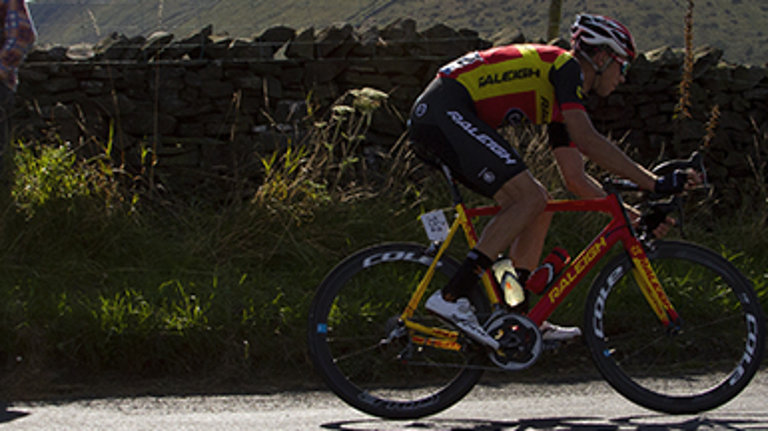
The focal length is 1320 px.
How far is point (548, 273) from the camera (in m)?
6.445
